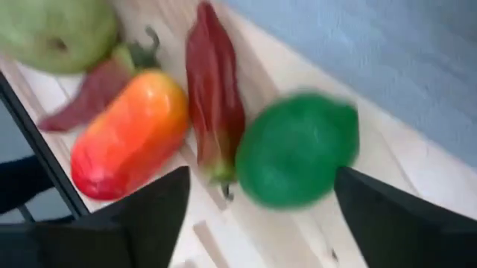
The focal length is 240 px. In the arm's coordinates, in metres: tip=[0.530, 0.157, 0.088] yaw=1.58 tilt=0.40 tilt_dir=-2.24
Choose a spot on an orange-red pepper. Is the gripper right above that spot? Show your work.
Orange-red pepper: at (131, 130)
Where the gripper would land: (272, 165)
Error right in the image ~ -0.103 m
Error up in the image ~ 0.014 m
Image right, in the arm's axes = (cos(yaw), sin(yaw)) = (cos(1.58), sin(1.58)) = (-0.009, 1.000)
Image up, in the arm's axes = (-sin(yaw), cos(yaw)) = (-1.000, -0.009)
Move = error right * image right + error up * image up = -0.103 * (-0.009, 1.000) + 0.014 * (-1.000, -0.009) = (-0.013, -0.103) m
Goal = tip + move = (0.530, 0.157) + (-0.013, -0.103) = (0.517, 0.054) m
Length of the move = sqrt((-0.013)**2 + (-0.103)**2) = 0.104 m
Lined up (within 0.02 m)? 0.104 >= 0.02, so no
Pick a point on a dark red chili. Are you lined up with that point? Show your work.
Dark red chili: at (212, 104)
Where the gripper would land: (272, 165)
Error right in the image ~ -0.048 m
Error up in the image ~ 0.032 m
Image right, in the arm's axes = (cos(yaw), sin(yaw)) = (cos(1.58), sin(1.58)) = (-0.009, 1.000)
Image up, in the arm's axes = (-sin(yaw), cos(yaw)) = (-1.000, -0.009)
Move = error right * image right + error up * image up = -0.048 * (-0.009, 1.000) + 0.032 * (-1.000, -0.009) = (-0.032, -0.048) m
Goal = tip + move = (0.530, 0.157) + (-0.032, -0.048) = (0.498, 0.109) m
Length of the move = sqrt((-0.032)**2 + (-0.048)**2) = 0.058 m
Lined up (within 0.02 m)? 0.058 >= 0.02, so no
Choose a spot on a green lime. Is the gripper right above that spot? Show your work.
Green lime: at (296, 149)
Where the gripper would land: (272, 165)
Error right in the image ~ 0.013 m
Error up in the image ~ 0.009 m
Image right, in the arm's axes = (cos(yaw), sin(yaw)) = (cos(1.58), sin(1.58)) = (-0.009, 1.000)
Image up, in the arm's axes = (-sin(yaw), cos(yaw)) = (-1.000, -0.009)
Move = error right * image right + error up * image up = 0.013 * (-0.009, 1.000) + 0.009 * (-1.000, -0.009) = (-0.009, 0.013) m
Goal = tip + move = (0.530, 0.157) + (-0.009, 0.013) = (0.521, 0.170) m
Length of the move = sqrt((-0.009)**2 + 0.013**2) = 0.016 m
Lined up (within 0.02 m)? 0.016 < 0.02, so yes
